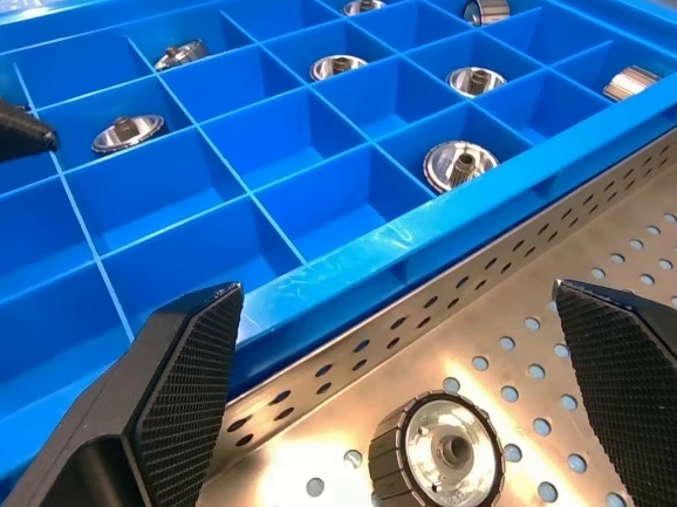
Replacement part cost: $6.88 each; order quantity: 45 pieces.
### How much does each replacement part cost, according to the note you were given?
Each replacement part costs $6.88.

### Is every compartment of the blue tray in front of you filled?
No, many are empty.

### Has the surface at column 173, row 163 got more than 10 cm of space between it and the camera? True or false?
True.

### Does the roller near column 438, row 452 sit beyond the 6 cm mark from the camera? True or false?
True.

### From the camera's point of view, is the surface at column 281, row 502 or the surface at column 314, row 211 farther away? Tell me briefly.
Looks like the surface at column 314, row 211.

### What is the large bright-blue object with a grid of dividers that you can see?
A compartment tray.

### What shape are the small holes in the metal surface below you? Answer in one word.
Round

